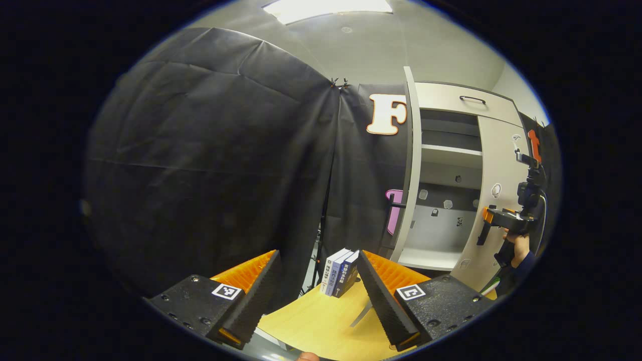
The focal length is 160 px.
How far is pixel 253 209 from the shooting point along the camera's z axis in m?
0.51

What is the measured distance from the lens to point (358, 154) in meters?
0.84

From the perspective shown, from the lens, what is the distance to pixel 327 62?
157.0 centimetres

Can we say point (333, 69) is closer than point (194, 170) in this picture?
No

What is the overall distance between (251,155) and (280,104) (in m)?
0.24

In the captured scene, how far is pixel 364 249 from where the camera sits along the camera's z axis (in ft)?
2.68

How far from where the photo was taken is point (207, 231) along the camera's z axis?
0.37 metres

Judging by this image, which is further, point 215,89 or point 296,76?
point 296,76

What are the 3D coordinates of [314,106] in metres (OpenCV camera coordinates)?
(-0.026, -0.421, 0.688)

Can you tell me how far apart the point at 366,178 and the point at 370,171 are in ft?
0.15

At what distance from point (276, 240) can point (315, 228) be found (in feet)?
0.77

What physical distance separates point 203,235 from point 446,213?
945 millimetres

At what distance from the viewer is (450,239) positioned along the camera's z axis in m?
0.52

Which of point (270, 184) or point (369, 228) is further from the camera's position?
point (369, 228)

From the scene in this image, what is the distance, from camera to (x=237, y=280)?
0.08 meters

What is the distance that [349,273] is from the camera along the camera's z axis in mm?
600

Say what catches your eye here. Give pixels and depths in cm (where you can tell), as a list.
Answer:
- pale wooden table [321, 321]
- cabinet [451, 175]: 55.8 cm

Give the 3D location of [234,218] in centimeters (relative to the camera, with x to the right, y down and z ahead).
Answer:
(-27.3, 12.9, 44.9)
